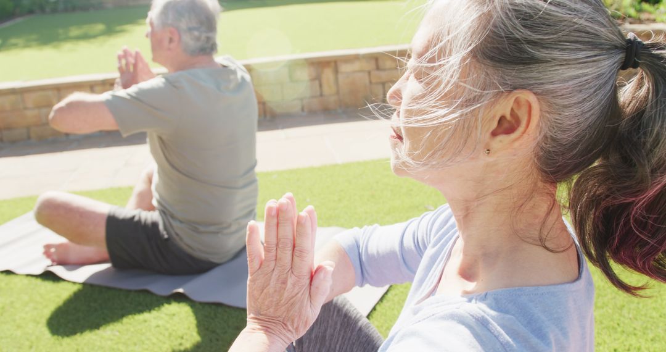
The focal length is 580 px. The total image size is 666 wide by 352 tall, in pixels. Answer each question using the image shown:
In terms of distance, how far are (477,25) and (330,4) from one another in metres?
16.6

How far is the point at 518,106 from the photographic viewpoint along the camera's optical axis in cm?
117

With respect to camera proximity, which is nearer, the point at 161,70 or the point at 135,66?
the point at 135,66

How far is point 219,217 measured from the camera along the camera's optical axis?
3.28 m

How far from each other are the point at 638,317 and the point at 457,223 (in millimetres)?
1819

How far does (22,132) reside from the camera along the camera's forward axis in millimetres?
6691

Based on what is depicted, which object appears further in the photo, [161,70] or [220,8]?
[161,70]

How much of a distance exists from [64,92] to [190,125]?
4335 mm

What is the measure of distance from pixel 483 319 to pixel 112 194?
427 centimetres

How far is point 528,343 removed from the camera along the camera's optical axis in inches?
41.3

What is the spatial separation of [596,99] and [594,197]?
0.23 metres

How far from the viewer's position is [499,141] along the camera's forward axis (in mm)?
1207

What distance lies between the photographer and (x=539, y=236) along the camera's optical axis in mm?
1249

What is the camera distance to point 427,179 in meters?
1.34

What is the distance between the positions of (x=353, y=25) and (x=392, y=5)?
3.96 meters

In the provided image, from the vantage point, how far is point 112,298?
316 cm

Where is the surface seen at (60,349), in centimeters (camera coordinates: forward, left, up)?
(274, 129, -82)

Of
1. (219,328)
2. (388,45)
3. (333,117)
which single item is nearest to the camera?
(219,328)

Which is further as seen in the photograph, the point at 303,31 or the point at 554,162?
the point at 303,31

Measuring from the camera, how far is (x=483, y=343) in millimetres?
1028

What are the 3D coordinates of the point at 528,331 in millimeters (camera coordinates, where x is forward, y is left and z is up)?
(1067, -360, -285)

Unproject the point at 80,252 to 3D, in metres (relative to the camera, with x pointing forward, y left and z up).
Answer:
(3.52, 1.53, -0.46)

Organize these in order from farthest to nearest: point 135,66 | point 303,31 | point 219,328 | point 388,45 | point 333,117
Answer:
point 303,31 → point 388,45 → point 333,117 → point 135,66 → point 219,328
